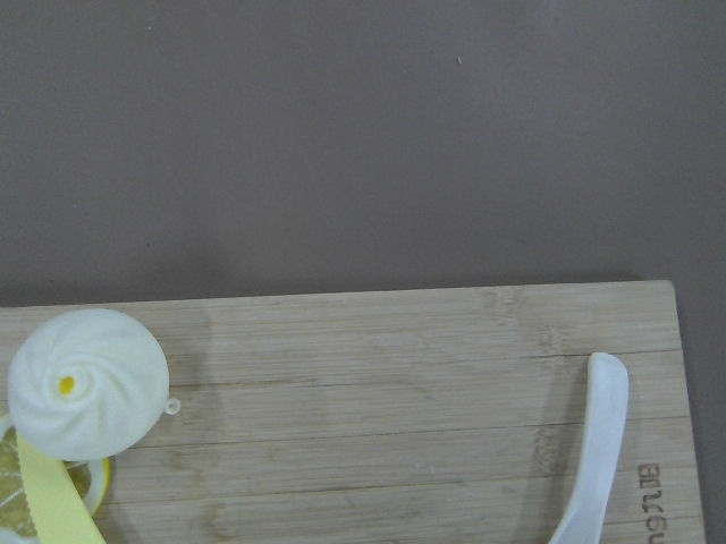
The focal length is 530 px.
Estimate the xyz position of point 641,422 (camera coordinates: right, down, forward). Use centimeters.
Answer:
(13.0, 6.9, 24.6)

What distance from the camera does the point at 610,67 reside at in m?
0.285

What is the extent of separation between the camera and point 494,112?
0.908 ft

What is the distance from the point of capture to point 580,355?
24.8 centimetres

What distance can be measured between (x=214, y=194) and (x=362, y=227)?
7.4 centimetres

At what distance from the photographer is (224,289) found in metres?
0.254

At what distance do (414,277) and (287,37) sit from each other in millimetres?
141

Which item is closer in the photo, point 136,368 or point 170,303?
point 136,368

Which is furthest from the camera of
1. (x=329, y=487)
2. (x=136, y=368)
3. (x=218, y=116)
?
(x=218, y=116)

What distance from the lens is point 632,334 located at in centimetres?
25.2

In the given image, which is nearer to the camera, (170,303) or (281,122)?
(170,303)

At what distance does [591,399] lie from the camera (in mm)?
236

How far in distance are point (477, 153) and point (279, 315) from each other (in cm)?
13.1

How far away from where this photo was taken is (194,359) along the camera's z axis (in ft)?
0.772

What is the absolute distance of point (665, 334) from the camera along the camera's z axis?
0.830 ft

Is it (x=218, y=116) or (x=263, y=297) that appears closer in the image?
(x=263, y=297)

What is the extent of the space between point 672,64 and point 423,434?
9.49 inches

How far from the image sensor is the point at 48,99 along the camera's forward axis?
0.261m

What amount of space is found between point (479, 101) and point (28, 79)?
228mm

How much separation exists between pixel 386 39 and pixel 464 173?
3.28 inches

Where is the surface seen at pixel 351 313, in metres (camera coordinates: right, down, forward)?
(-0.006, 0.018, 0.244)

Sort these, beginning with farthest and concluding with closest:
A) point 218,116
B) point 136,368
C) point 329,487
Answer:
point 218,116 → point 329,487 → point 136,368

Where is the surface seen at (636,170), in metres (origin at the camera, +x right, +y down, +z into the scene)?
(0.144, -0.055, 0.278)
